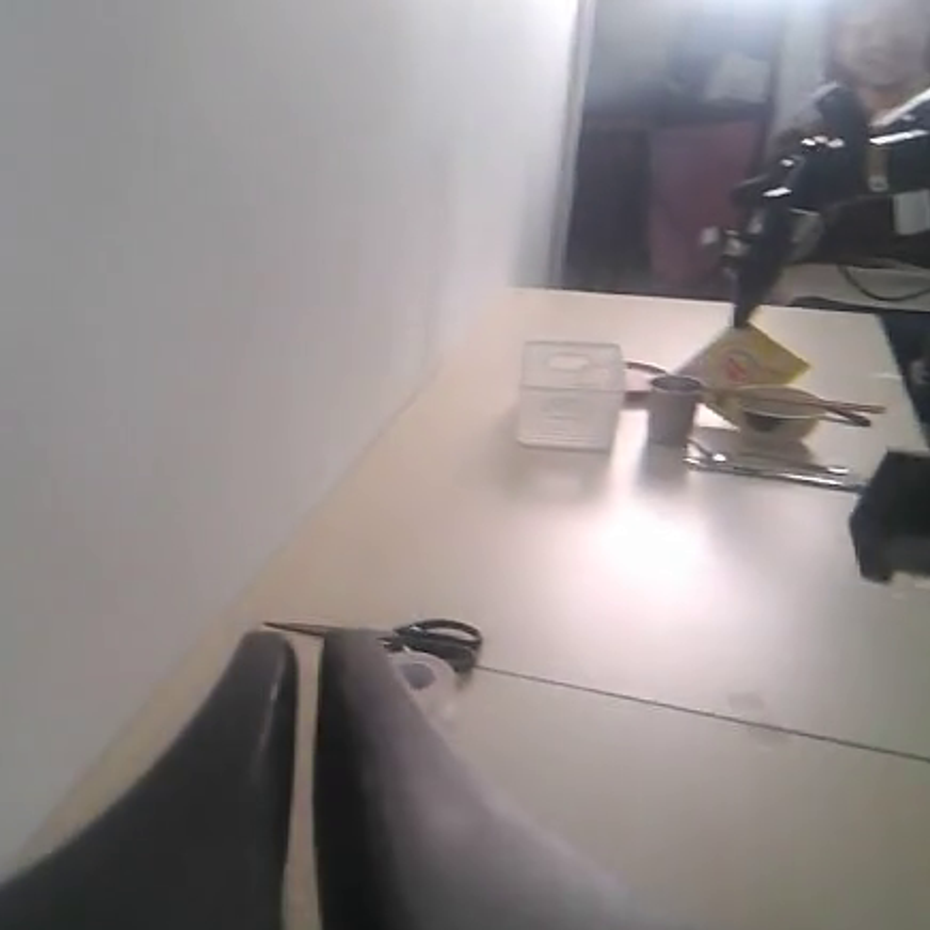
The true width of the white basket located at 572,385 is 11.9 centimeters.
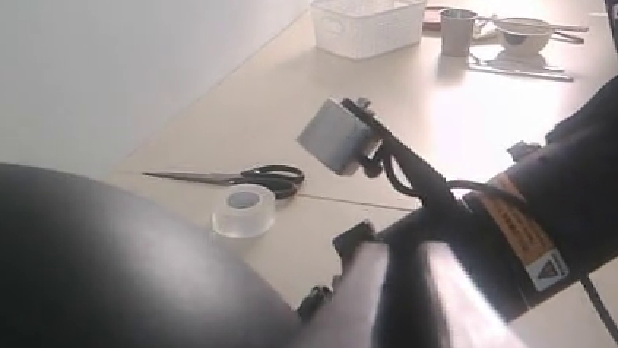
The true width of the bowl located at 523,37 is 9.4 centimeters.
